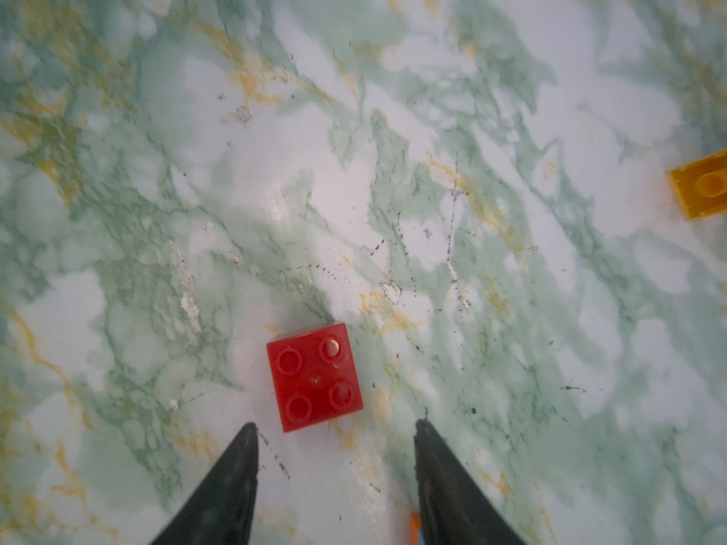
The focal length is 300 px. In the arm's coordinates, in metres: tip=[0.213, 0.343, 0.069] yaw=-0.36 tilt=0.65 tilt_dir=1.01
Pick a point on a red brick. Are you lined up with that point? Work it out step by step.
Red brick: pixel (314, 374)
Spot straight below the gripper: (332, 419)
Offset right in the picture: about -0.008 m
Offset up in the picture: about 0.015 m
Picture right, in the arm's axes = (cos(yaw), sin(yaw)) = (cos(-0.36), sin(-0.36)) = (0.936, -0.352)
Picture up, in the arm's axes = (-sin(yaw), cos(yaw)) = (0.352, 0.936)
Move = offset right * picture right + offset up * picture up = -0.008 * (0.936, -0.352) + 0.015 * (0.352, 0.936) = (-0.002, 0.017) m
Goal = tip + move = (0.213, 0.343) + (-0.002, 0.017) = (0.211, 0.360) m
Distance to move = sqrt((-0.002)^2 + 0.017^2) = 0.017 m
Lined up (within 0.02 m)? 0.017 < 0.02, so yes
